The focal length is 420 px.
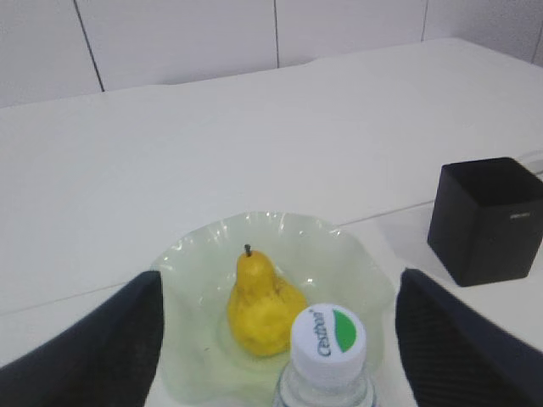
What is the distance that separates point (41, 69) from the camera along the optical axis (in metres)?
0.855

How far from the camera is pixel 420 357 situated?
103 millimetres

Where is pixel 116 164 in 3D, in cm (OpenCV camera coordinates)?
(-24.3, -4.0, 65.7)

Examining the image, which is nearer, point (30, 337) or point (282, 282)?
point (282, 282)

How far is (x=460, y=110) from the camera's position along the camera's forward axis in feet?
2.446

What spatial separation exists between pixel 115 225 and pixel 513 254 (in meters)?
0.447

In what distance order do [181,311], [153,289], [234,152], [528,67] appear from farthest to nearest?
[528,67], [234,152], [181,311], [153,289]

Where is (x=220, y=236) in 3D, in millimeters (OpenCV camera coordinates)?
(-53, 49, 432)

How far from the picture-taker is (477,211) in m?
0.368

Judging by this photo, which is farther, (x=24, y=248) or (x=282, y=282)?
(x=24, y=248)

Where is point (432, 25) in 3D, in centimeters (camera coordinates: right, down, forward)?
(41.7, -42.9, 109.4)

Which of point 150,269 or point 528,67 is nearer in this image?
point 150,269

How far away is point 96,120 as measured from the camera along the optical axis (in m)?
0.794

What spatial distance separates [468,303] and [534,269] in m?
0.092

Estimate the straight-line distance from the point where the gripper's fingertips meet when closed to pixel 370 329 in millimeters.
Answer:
279

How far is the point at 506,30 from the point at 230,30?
0.807m

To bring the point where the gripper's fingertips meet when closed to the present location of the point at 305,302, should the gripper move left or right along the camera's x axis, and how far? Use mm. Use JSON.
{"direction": "right", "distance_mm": 26}

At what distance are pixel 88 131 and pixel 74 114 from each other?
9.8 centimetres

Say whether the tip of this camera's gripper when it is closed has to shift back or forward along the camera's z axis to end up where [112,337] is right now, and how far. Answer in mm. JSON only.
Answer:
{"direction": "back", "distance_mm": 34}

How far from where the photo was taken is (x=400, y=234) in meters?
0.488

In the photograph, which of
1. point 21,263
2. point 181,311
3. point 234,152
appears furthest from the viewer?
point 234,152

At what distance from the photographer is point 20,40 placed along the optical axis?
0.815m

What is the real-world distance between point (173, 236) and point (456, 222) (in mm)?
315

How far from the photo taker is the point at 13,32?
80.4cm

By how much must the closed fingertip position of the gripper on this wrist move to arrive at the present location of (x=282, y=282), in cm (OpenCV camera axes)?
(0.7, 4.4, 23.6)

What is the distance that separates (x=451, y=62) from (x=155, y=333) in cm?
99.8

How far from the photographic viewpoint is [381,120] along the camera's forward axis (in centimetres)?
73.1
